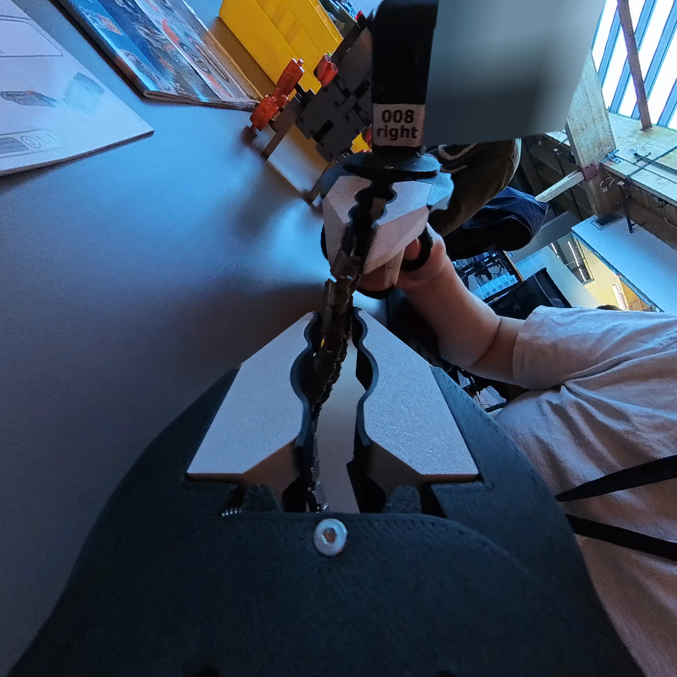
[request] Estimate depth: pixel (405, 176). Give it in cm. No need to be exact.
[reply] The camera is 20 cm from pixel (405, 176).
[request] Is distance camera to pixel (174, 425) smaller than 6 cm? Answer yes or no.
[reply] no
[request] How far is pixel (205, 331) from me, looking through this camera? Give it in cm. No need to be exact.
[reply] 15 cm from the camera.
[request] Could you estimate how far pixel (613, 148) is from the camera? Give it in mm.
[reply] The depth is 4978 mm.
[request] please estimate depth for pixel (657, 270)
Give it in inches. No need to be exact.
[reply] About 174 in from the camera.
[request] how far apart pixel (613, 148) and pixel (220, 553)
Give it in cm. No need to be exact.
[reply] Close to 768 cm.
